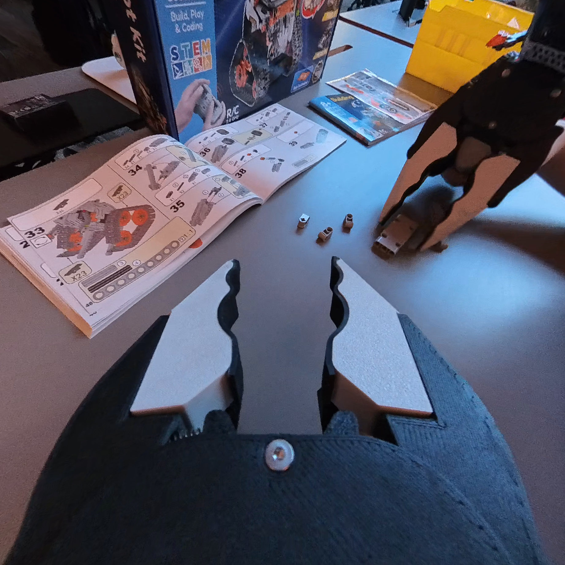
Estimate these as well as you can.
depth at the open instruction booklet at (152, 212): 9 inches
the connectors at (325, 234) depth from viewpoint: 9 inches
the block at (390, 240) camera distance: 10 inches
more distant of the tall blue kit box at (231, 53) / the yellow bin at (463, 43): The yellow bin
